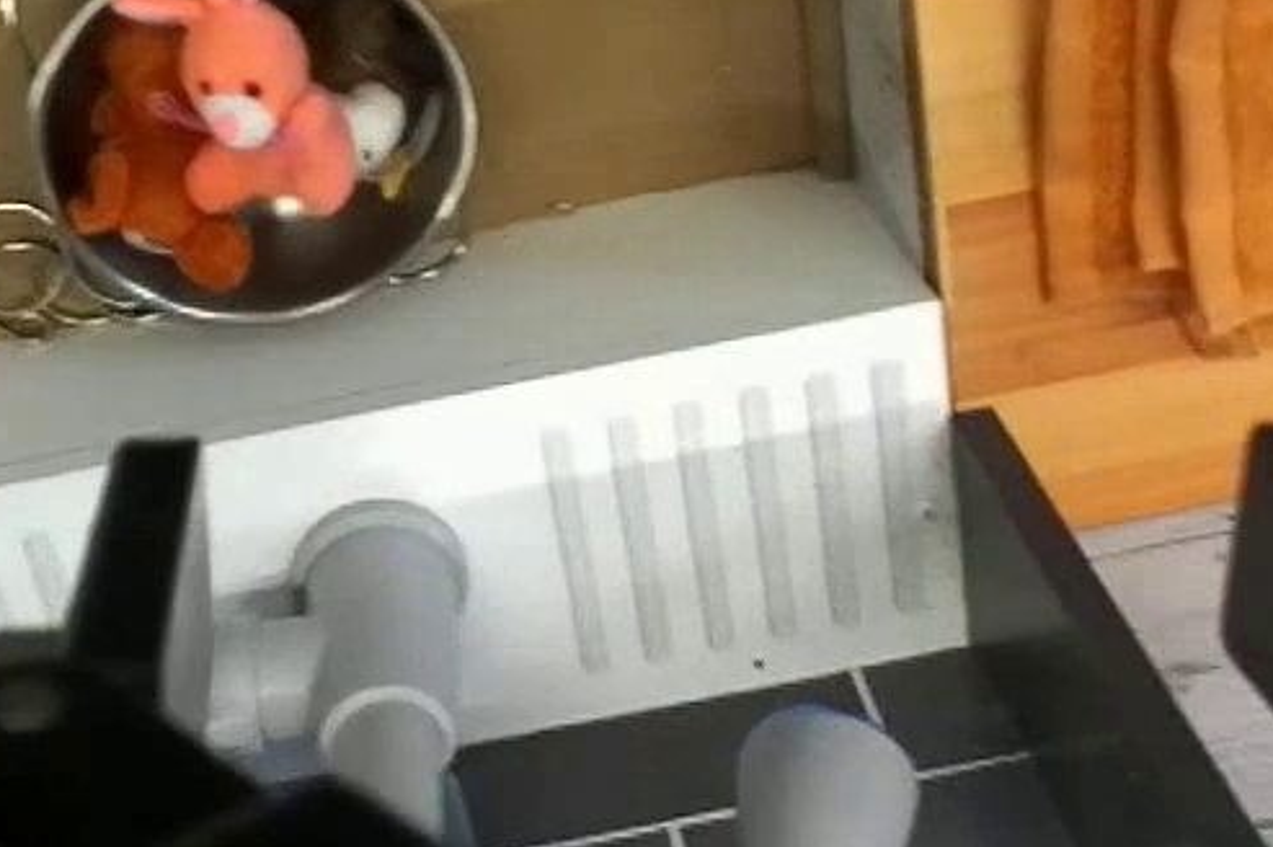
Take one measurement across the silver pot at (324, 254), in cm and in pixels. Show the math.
Real size ≈ 12.3 cm
Opposite edges: (29, 117), (470, 93)
Size in the image = sqrt((470 - 29)^2 + (117 - 93)^2) = 442 px
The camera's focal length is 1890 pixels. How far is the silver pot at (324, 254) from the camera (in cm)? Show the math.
Distance from the camera = focal length * real size / size in the image = 1890 * 12.3 / 442 = 52.6 cm
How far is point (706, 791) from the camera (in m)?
0.523
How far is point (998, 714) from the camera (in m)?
0.523
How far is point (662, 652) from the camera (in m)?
0.554
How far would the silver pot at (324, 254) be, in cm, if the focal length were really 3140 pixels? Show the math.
Distance from the camera = focal length * real size / size in the image = 3140 * 12.3 / 442 = 87.4 cm
